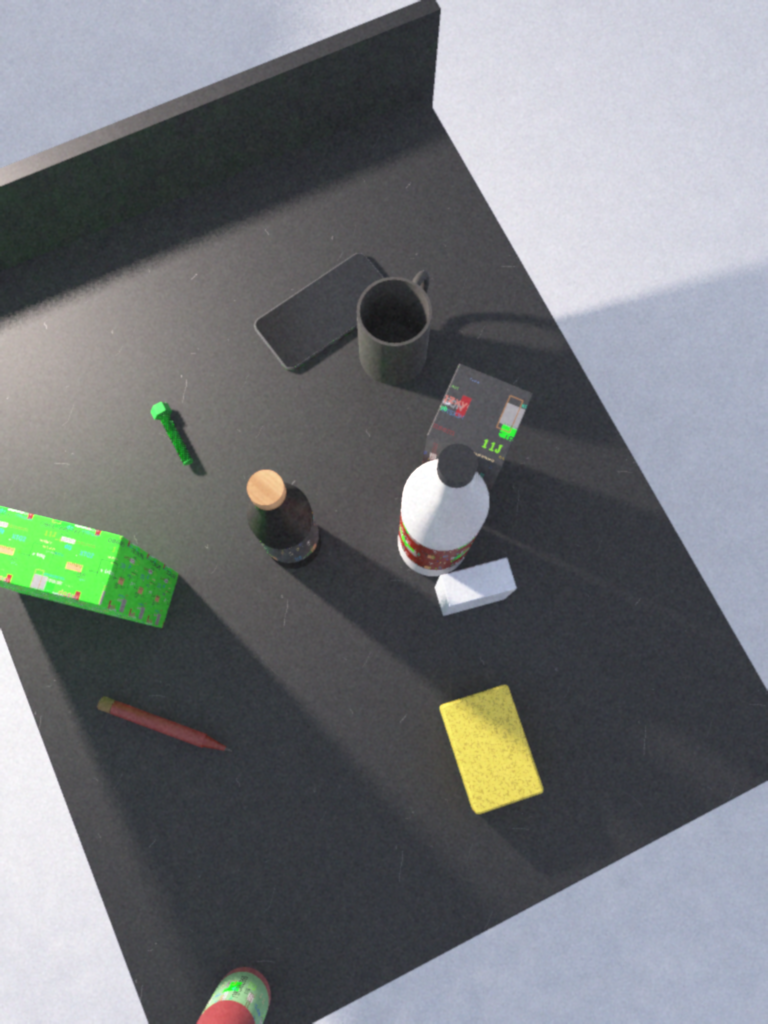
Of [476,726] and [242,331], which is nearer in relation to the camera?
[476,726]

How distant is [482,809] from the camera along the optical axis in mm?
811

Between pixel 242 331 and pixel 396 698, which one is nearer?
pixel 396 698

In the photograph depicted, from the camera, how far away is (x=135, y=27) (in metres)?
2.08

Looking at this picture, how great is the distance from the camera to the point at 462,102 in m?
2.03

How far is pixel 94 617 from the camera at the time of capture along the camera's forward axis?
0.89 meters

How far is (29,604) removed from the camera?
35.06 inches

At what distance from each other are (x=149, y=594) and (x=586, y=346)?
1.35 metres

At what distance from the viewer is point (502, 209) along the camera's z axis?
6.448 feet

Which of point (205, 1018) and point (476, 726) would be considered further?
point (476, 726)

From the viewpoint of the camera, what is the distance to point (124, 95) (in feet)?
6.67

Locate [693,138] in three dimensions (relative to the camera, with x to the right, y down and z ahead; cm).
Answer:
(75.1, -90.6, 201.2)

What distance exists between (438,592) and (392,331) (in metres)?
0.31

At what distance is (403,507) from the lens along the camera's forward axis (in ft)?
2.38

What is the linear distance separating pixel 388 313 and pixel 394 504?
0.22 m

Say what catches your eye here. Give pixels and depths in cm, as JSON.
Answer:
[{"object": "marker", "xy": [159, 724], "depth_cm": 84.9}, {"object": "box", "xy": [83, 568], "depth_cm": 69.6}]

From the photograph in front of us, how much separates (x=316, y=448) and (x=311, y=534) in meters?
0.15

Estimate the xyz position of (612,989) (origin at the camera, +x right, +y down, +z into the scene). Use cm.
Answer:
(43.6, 91.1, 158.2)
